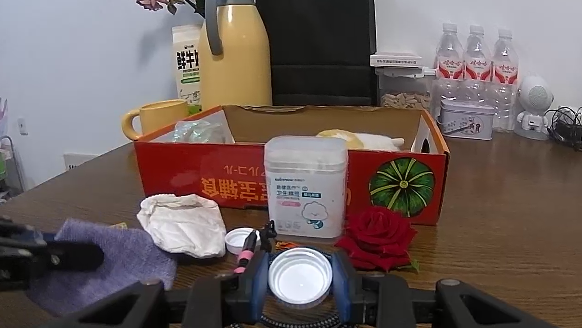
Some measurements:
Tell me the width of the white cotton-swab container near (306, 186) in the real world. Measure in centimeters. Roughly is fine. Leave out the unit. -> 6
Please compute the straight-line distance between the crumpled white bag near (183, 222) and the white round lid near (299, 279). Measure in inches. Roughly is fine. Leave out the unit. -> 7
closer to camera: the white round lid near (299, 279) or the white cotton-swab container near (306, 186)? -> white round lid
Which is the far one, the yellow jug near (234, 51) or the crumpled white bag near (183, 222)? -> yellow jug
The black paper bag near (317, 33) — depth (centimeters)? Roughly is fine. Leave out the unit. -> 65
